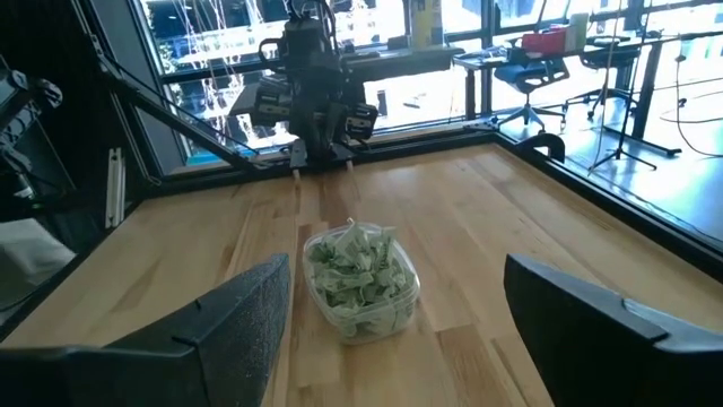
- Looking at the image, how far left or right of the fingertips is the container at [362, 282]?
- left by 1.7 cm
- how far ahead of the gripper tips is the container at [362, 282] along its axis
- 19.2 cm
